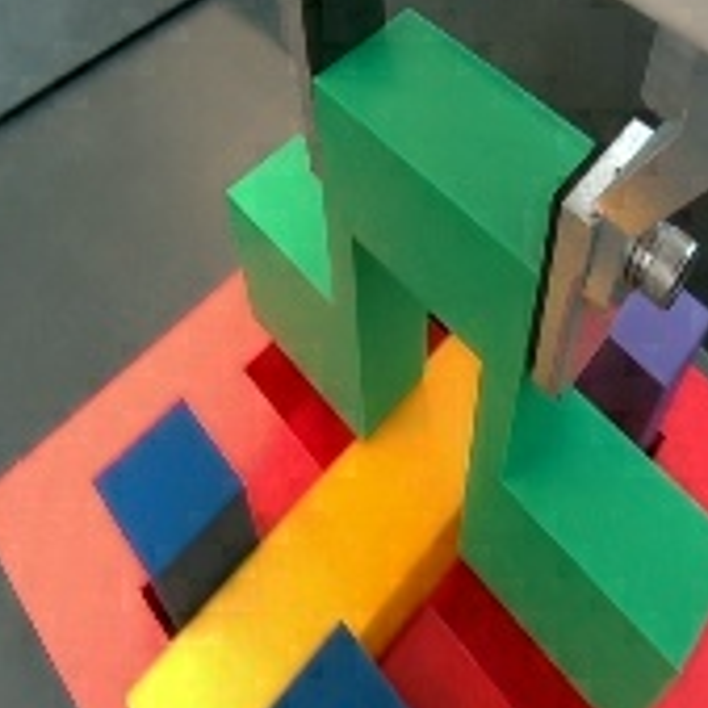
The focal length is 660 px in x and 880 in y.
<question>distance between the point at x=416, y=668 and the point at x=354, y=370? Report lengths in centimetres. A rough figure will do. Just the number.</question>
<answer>8</answer>
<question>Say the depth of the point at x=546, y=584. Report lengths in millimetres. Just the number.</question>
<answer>164</answer>
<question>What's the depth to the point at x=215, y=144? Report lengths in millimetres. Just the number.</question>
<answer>406</answer>
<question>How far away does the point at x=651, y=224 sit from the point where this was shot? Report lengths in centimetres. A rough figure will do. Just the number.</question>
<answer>10</answer>
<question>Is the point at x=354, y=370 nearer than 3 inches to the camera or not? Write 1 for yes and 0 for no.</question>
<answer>0</answer>
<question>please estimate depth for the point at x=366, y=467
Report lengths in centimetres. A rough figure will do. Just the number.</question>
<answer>21</answer>
